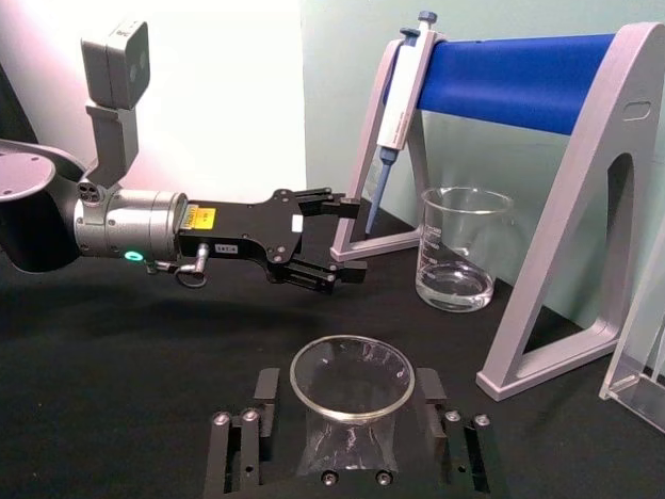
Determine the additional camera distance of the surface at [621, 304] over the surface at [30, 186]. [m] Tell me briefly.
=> Just about 0.080 metres.
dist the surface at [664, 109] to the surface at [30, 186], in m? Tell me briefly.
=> I'd say 0.493 metres.
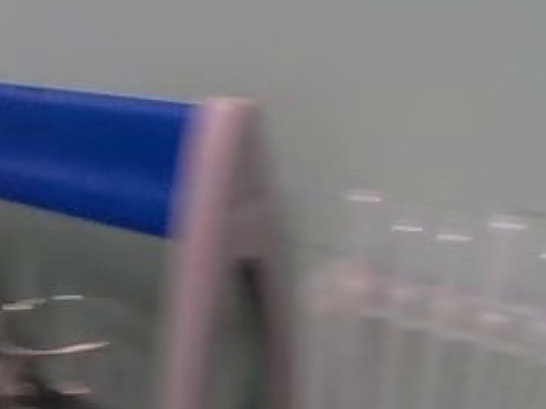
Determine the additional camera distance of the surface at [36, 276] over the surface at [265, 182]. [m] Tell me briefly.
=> Just about 0.234 metres.
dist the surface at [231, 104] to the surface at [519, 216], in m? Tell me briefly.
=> I'd say 0.158 metres.
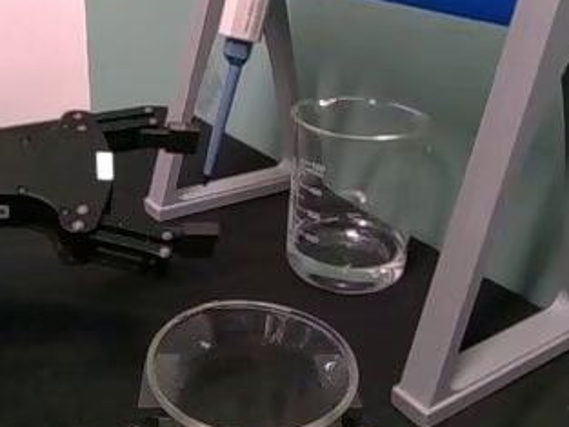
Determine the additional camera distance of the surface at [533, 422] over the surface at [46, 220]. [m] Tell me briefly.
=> Just about 0.062 metres.
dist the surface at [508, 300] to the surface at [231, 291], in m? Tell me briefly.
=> I'd say 0.193 metres.
